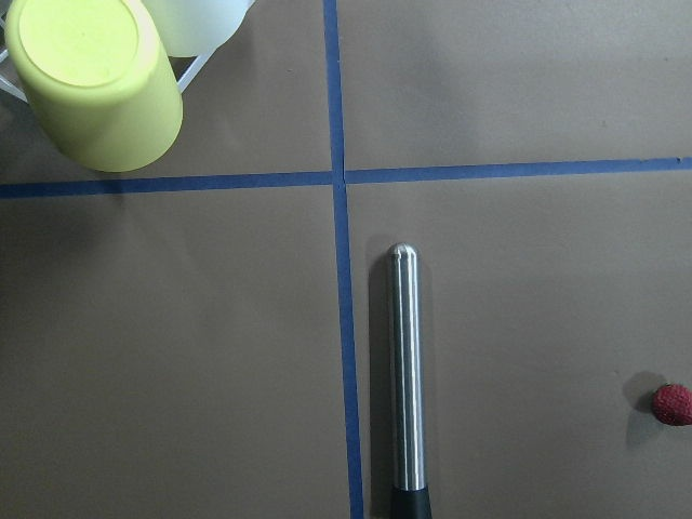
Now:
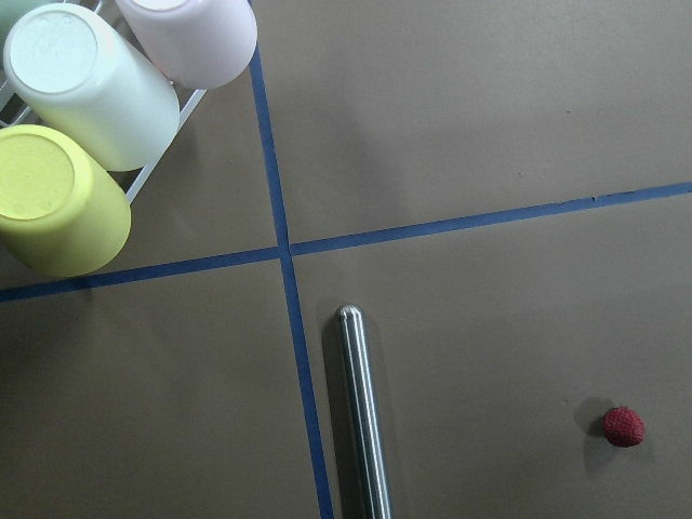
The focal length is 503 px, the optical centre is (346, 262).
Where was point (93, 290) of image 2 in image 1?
[125, 195]
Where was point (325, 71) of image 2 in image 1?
out of view
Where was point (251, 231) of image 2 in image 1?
[304, 151]
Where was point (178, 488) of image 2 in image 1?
[201, 416]
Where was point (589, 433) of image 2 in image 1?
[636, 407]
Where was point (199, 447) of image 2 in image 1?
[227, 376]
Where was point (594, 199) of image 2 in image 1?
[679, 160]
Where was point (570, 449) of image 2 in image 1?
[614, 421]
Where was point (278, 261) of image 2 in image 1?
[330, 187]
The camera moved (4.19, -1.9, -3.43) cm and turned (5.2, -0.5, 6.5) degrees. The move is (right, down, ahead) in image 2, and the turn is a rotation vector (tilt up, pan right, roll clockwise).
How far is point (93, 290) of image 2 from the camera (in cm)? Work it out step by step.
Match in image 1: (125, 195)
Lens distortion: small
With the camera's turn undone = (125, 195) rotated by (-5.2, 0.5, -6.5) degrees = (128, 266)
Shift in x = 128 - 93 = 35 px
Pixels from centre = 128 - 346 = -218 px
Depth = (focal length · move right - pixels from centre · move ahead) / shift = (503 · 4.19 - (-218) · (-3.43)) / 35 = (2107.57 - 747.74) / 35 = 1359.83 / 35 = 38.9 cm
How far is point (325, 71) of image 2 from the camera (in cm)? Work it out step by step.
Match in image 1: out of view, so can't triangulate
Depth by eye ≈ 41.8 cm
